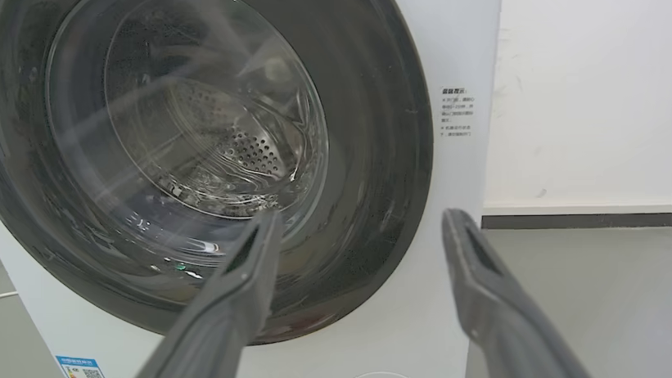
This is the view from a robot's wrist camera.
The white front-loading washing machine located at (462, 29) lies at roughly 350 millimetres from the camera.
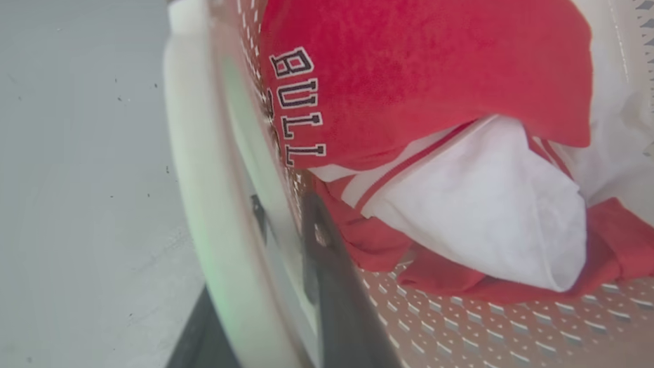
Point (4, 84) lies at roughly 212 millimetres from the camera.
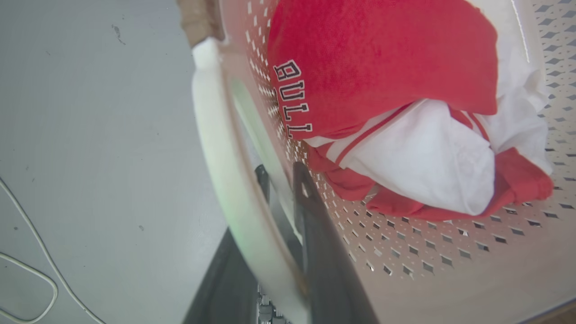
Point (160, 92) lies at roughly 424 millimetres from the camera.
